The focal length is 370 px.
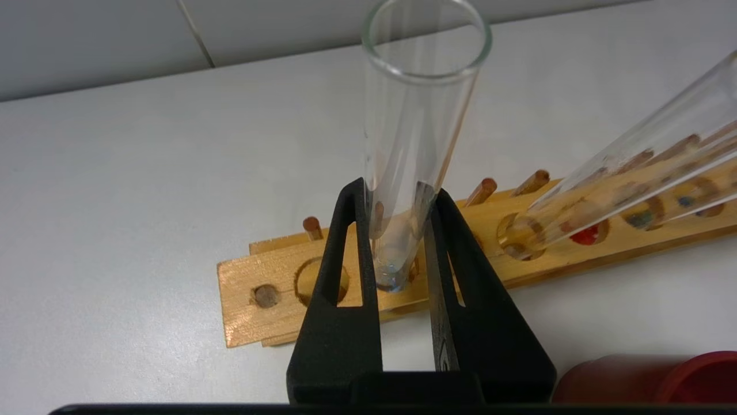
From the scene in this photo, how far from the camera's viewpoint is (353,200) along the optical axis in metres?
0.12

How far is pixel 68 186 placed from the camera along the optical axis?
0.865 ft

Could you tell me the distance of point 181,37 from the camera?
0.913 feet

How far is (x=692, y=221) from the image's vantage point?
167 mm

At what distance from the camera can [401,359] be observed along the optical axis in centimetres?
22.4

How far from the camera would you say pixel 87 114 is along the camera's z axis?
0.939ft

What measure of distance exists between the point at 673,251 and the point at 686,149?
8.71 inches

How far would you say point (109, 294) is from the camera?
0.776ft

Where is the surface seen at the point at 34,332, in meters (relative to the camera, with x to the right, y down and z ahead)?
(-0.204, 0.079, 0.228)

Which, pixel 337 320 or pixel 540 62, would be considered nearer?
pixel 337 320

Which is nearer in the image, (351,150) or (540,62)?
(351,150)

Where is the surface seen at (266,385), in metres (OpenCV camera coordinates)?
(-0.058, 0.107, 0.218)

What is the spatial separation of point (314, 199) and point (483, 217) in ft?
0.43

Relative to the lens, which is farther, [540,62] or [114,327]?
[540,62]

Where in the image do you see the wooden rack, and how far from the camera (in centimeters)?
[247,311], 14.8 centimeters

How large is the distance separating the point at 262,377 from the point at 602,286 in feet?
0.73

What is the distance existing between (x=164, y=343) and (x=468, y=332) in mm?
217

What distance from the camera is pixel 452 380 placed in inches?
2.40
